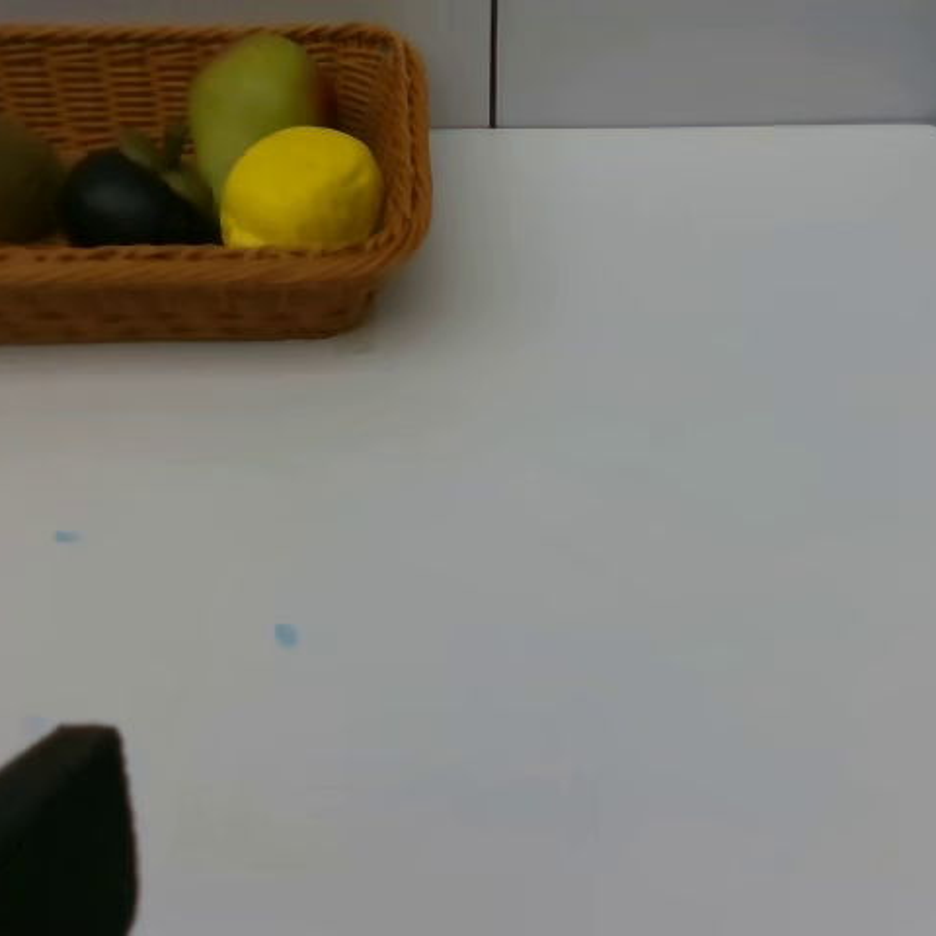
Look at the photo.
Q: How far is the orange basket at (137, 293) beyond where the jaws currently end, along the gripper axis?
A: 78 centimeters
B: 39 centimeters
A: B: 39 centimeters
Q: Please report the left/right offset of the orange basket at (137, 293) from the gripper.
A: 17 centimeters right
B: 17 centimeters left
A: B: 17 centimeters left
